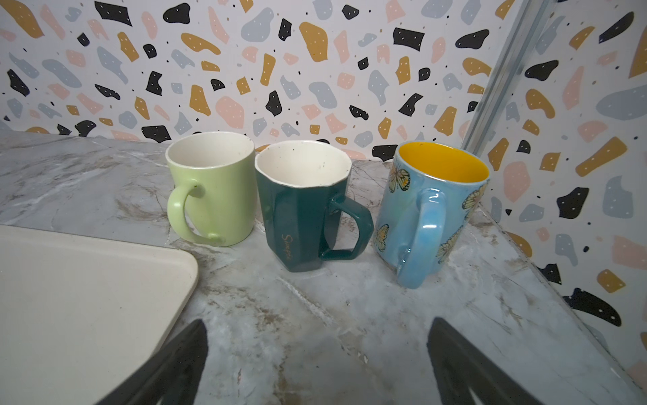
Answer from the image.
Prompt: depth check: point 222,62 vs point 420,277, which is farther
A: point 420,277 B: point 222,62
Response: B: point 222,62

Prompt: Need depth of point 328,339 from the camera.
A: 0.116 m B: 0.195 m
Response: B: 0.195 m

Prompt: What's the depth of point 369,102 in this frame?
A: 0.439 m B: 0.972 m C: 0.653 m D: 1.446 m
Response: A: 0.439 m

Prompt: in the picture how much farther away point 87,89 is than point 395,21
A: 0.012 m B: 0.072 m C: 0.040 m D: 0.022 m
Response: B: 0.072 m

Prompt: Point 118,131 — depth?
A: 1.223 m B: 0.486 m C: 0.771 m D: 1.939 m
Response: B: 0.486 m

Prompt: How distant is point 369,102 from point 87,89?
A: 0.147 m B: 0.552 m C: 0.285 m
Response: B: 0.552 m

